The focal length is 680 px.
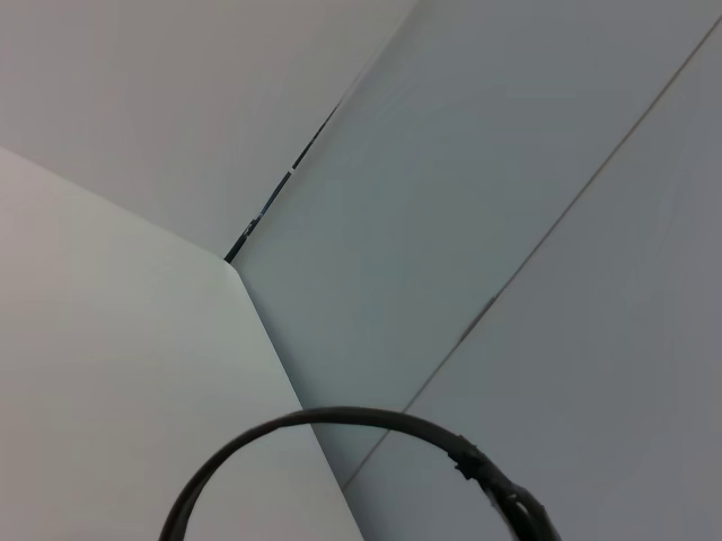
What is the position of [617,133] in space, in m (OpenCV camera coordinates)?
(0.187, -0.104, 0.518)

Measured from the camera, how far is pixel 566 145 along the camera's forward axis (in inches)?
21.67

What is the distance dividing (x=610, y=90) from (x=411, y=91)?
253 mm

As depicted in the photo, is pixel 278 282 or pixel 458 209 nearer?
pixel 458 209

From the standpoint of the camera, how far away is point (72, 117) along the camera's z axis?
0.709 m

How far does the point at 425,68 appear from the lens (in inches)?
29.05

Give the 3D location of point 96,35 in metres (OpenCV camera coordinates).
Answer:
(-0.268, -0.233, 0.679)

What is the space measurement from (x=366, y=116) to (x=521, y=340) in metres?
0.379

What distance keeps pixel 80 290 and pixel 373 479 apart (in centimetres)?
28.3

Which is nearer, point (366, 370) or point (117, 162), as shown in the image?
point (366, 370)

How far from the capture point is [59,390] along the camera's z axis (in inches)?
16.90

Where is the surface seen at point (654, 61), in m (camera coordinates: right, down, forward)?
(0.215, -0.159, 0.519)

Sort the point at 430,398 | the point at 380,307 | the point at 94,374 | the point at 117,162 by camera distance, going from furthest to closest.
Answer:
the point at 117,162, the point at 380,307, the point at 430,398, the point at 94,374

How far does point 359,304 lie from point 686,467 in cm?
34.5

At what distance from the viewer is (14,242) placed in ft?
1.802

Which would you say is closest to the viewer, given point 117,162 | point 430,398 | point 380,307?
point 430,398

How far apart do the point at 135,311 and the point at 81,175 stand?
236 mm

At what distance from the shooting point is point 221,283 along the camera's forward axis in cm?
78.6

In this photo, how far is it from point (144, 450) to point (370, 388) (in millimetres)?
223

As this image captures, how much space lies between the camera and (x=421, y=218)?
0.647 meters

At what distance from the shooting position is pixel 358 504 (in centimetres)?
56.1

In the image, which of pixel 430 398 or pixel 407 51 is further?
pixel 407 51

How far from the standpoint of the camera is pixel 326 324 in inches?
27.13
